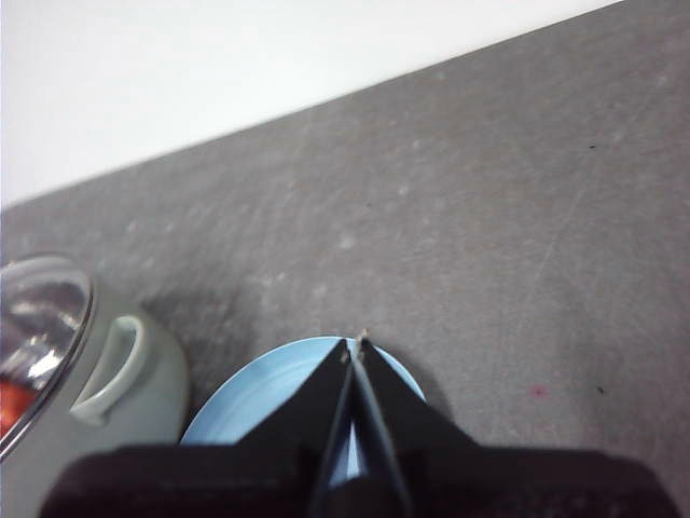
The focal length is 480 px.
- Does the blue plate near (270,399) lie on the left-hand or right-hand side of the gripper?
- left
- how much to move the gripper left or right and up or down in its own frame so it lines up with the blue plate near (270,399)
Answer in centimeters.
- left by 6.7 cm and down by 17.9 cm
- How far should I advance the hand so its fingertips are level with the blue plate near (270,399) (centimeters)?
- ~21.3 cm
